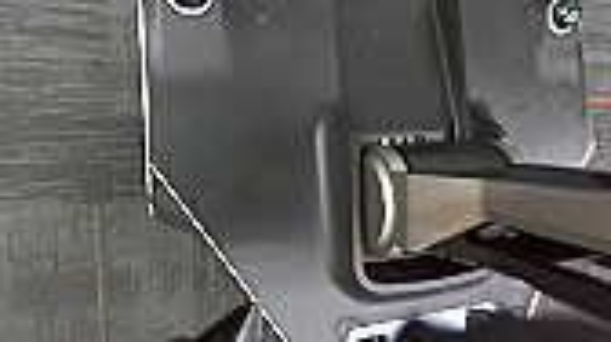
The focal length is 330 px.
[INFO] the spot at (405,263)/the spot at (172,60) closer to camera: spot at (172,60)
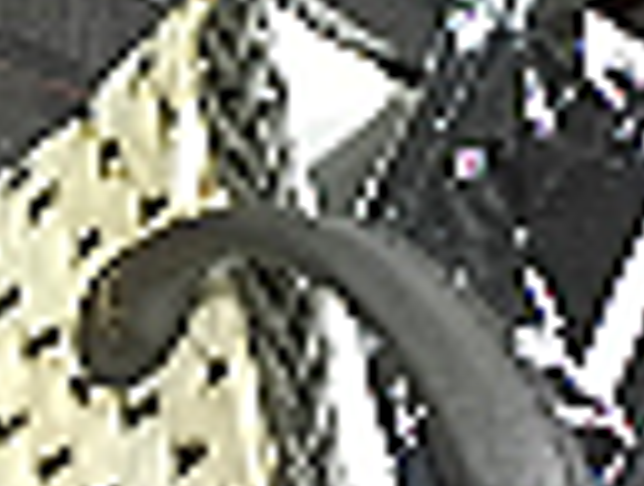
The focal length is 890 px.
[INFO] the spot at (351,4)/the spot at (54,34) closer to camera: spot at (54,34)
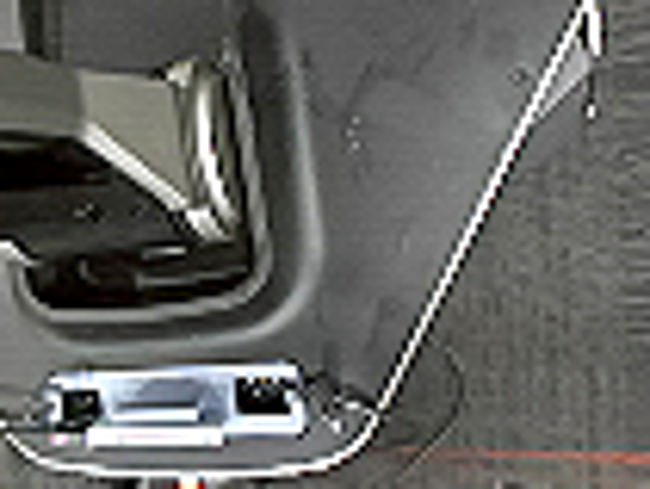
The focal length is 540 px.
[INFO] the spot at (219,102)/the spot at (102,108) closer to camera: spot at (102,108)
